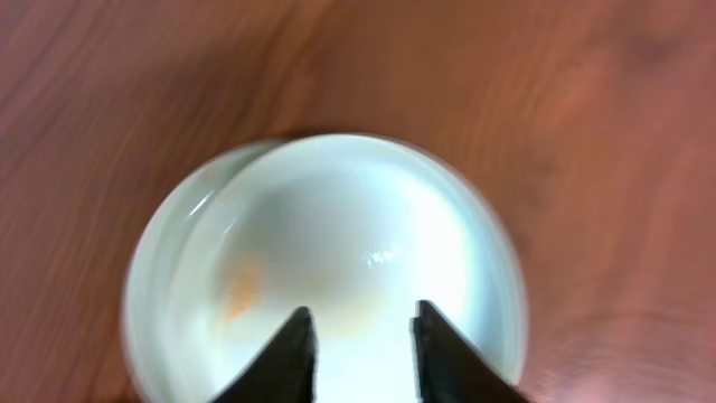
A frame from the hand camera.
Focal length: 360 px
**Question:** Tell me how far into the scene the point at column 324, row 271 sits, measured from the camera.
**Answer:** The point at column 324, row 271 sits 23.5 centimetres from the camera.

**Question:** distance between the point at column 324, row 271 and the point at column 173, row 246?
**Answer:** From the point at column 324, row 271 to the point at column 173, row 246 it is 10.5 centimetres.

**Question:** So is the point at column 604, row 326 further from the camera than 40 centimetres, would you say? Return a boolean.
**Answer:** False

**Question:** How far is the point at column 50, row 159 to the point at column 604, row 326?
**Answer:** The point at column 50, row 159 and the point at column 604, row 326 sit about 40.7 centimetres from each other.

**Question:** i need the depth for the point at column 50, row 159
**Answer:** Looking through the camera, the point at column 50, row 159 is about 28.6 centimetres away.

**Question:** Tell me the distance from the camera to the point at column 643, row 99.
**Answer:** The camera is separated from the point at column 643, row 99 by 23.4 centimetres.

